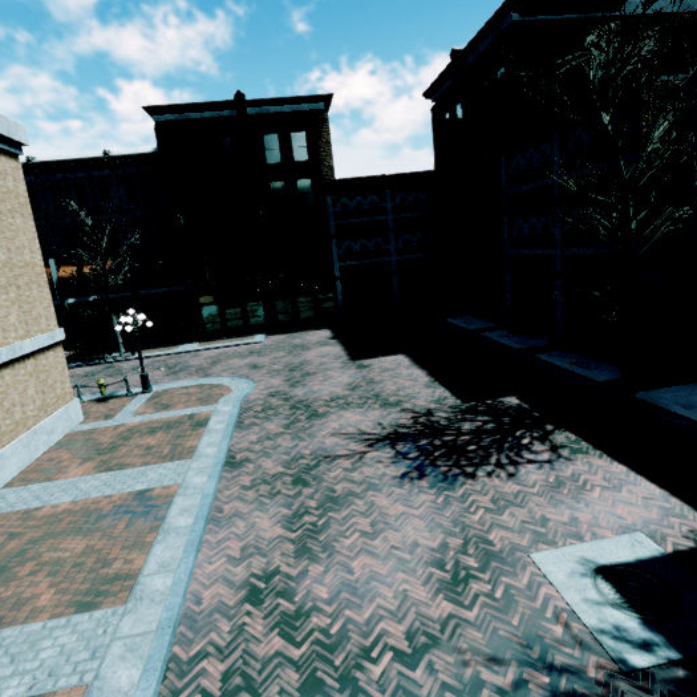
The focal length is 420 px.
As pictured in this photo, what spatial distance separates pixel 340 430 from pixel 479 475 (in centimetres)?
450

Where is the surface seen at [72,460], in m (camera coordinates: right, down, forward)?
(-8.16, 3.27, 12.65)

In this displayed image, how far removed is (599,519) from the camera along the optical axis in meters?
8.04

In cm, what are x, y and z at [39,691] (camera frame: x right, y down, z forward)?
(-404, 445, 577)

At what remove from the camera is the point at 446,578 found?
7.08 metres

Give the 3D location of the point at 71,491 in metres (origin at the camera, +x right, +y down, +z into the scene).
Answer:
(-6.95, 3.56, 10.77)

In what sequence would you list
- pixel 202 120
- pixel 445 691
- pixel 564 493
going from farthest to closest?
1. pixel 202 120
2. pixel 564 493
3. pixel 445 691

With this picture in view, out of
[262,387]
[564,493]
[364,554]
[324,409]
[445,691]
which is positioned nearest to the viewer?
[445,691]

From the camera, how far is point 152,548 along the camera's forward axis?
8.31 metres

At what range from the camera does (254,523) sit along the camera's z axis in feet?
29.5

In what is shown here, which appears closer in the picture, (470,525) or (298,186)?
(470,525)

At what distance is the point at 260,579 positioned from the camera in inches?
294

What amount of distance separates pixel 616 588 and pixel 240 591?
5792mm

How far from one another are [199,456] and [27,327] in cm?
722

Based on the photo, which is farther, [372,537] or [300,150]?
[300,150]

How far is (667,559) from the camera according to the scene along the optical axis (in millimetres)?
6984

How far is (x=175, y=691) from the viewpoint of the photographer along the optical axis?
5747 mm

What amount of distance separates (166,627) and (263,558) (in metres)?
1.86

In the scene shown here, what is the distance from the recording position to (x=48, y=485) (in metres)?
11.2

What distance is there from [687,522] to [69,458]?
1510 centimetres

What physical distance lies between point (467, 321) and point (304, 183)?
1409cm

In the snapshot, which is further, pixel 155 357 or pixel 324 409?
pixel 155 357

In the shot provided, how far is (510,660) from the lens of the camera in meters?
5.70
